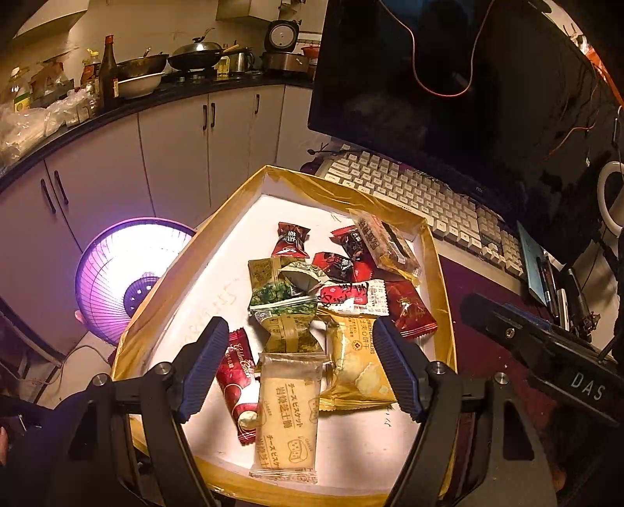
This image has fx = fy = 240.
From the camera's viewpoint, the farther of the black monitor at pixel (448, 78) and the glowing heater at pixel (129, 273) is the glowing heater.
The z-distance from the camera to the shallow cardboard box at pixel (343, 191) is 11.9in.
Looking through the camera, the yellow cracker bag at pixel (359, 367) is about 6.0in away.
Depth-wise, of the surface at (445, 252) and the red Golden Court stick at pixel (236, 385), the nearer is the red Golden Court stick at pixel (236, 385).
A straight line from the yellow cracker bag at pixel (359, 367) to the shallow cardboard box at pixel (343, 191) would be 8.7in long.
